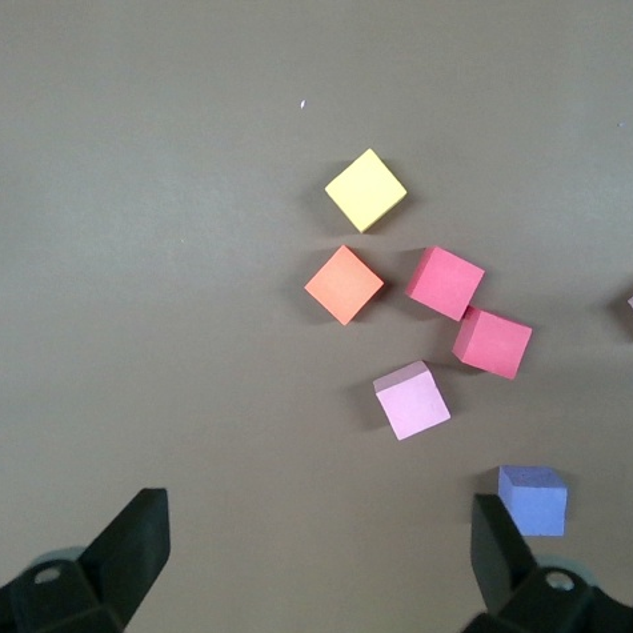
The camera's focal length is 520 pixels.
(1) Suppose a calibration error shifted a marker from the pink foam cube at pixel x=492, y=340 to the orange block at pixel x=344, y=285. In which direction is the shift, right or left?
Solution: left
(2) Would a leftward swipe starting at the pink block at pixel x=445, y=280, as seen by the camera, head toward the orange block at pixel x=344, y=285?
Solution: yes
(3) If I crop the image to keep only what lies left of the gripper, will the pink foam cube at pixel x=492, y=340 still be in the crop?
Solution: no
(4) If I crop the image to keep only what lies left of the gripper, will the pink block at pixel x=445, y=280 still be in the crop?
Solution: no
